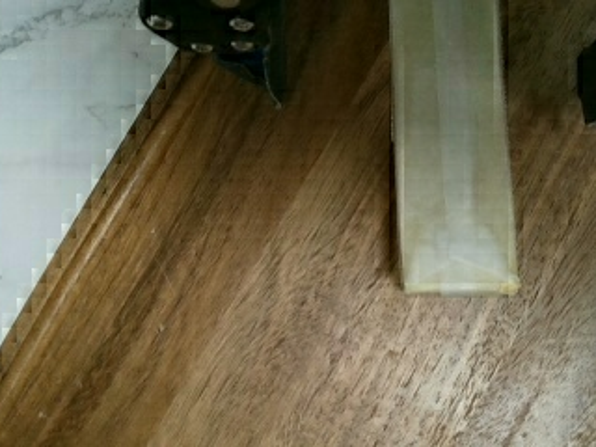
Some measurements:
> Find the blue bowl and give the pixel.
I can't spot any blue bowl.
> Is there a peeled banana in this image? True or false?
false
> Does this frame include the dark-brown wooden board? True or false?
true
